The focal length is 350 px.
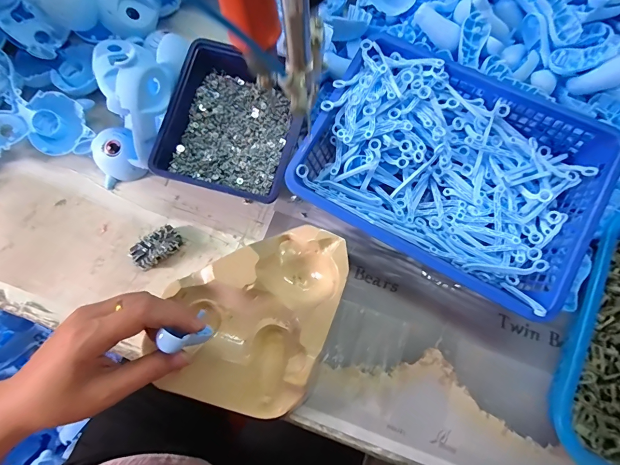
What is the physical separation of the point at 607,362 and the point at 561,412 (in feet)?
0.328

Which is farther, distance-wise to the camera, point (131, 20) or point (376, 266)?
point (131, 20)

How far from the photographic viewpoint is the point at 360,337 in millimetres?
372

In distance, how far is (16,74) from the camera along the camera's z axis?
1.390 ft

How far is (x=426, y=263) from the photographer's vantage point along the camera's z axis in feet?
1.257

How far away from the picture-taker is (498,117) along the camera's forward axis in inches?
15.12

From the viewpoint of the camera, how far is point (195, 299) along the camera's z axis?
35.1cm

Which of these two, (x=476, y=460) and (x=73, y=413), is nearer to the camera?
(x=73, y=413)

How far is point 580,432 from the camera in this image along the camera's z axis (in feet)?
1.021

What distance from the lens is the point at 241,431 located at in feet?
1.635

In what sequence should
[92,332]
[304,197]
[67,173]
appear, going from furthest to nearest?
[67,173], [304,197], [92,332]

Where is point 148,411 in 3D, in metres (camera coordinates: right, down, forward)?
(-0.212, 0.237, 0.465)

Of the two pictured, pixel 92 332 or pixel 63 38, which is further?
pixel 63 38

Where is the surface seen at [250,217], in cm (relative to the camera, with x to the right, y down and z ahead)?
(-7.0, -1.7, 41.4)

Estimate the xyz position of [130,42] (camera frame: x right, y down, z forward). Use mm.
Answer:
(-233, -246, 456)

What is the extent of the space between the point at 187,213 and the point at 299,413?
0.252 metres

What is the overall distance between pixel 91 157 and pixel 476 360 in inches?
19.54

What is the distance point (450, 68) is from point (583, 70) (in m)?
0.178

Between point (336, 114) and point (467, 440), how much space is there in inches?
14.01

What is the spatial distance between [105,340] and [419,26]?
18.45 inches

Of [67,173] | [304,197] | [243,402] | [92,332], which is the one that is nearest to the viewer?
[92,332]

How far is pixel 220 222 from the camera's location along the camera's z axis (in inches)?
16.32

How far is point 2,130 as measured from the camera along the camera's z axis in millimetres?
425
